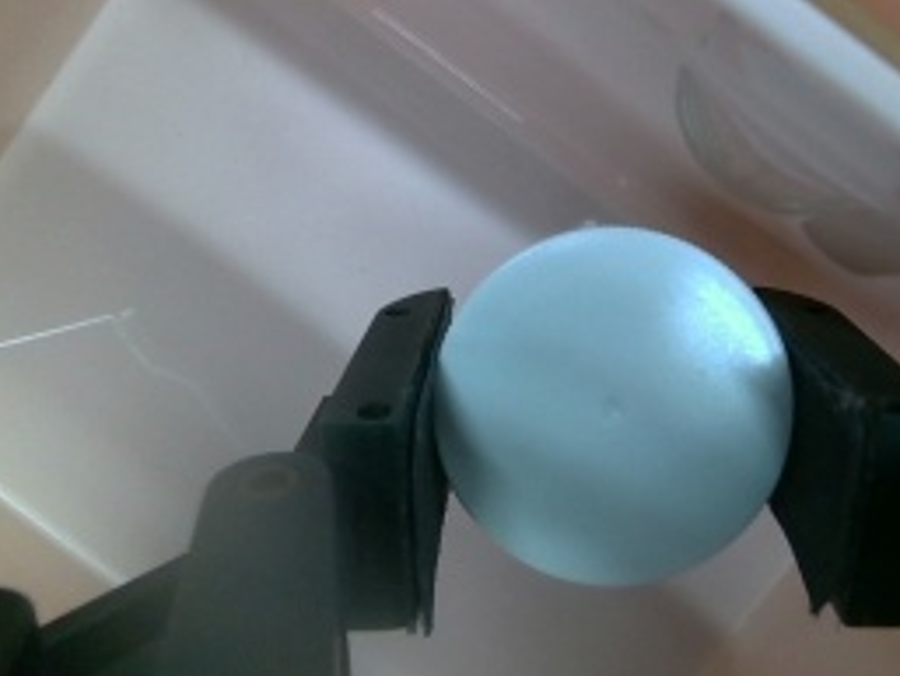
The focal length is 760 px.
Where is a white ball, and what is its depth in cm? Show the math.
Location: (611, 380)
Edges: (435, 406), (789, 406)
Span in pixels = 789 - 435 = 354 px
Real span ≈ 4.0 cm
Depth = focal length × real span / span in pixels = 760 × 4.0 / 354 = 8.6 cm
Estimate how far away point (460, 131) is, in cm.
17.0
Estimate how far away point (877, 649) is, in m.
0.18
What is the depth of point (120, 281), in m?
0.17
